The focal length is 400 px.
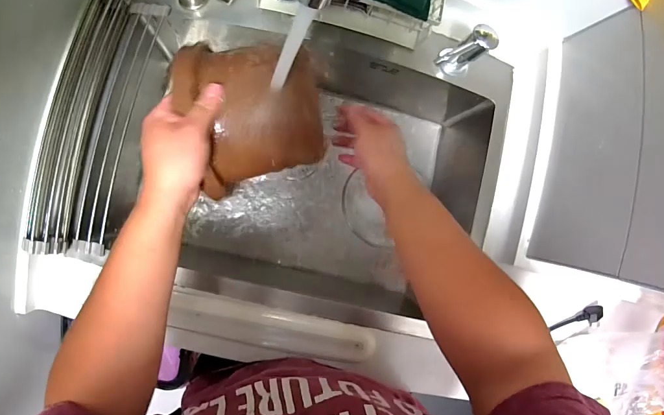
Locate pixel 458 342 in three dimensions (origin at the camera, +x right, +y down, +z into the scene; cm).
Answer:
(10.9, 11.2, 31.4)

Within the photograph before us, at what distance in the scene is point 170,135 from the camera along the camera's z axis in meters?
0.315

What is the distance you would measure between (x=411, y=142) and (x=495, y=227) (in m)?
0.261

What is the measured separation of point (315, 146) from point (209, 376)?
0.334 meters

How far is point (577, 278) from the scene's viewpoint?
0.635 metres

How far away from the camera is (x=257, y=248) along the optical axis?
70.0 centimetres

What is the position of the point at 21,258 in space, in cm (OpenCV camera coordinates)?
(-41.9, 5.1, 41.8)

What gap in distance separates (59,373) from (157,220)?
0.154m

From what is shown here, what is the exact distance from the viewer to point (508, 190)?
0.555 metres

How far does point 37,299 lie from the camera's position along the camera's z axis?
465mm

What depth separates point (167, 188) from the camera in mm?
309

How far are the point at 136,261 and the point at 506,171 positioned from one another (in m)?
0.502

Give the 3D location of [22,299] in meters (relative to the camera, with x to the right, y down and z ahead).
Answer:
(-0.429, 0.110, 0.420)

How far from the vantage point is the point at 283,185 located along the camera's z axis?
712 millimetres

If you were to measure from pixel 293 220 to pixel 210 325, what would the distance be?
0.871 ft

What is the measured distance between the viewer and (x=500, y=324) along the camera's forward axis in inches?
11.36

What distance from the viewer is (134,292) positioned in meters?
0.285

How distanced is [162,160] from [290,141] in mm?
127
